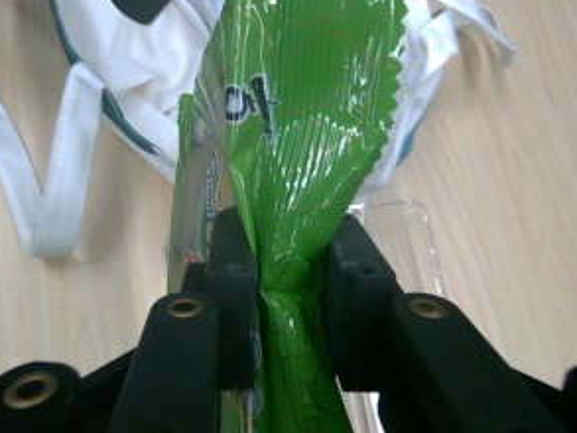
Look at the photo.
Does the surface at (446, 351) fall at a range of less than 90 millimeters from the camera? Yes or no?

yes

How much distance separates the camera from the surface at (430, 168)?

approximately 363 millimeters

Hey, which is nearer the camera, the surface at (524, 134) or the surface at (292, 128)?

the surface at (292, 128)

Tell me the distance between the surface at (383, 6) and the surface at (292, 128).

approximately 30 millimeters

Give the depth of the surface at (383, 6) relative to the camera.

approximately 87 millimeters

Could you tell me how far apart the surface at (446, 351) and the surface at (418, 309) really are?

approximately 12 millimeters

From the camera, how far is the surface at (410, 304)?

approximately 77 millimeters

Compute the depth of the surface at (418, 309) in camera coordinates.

approximately 76 millimeters

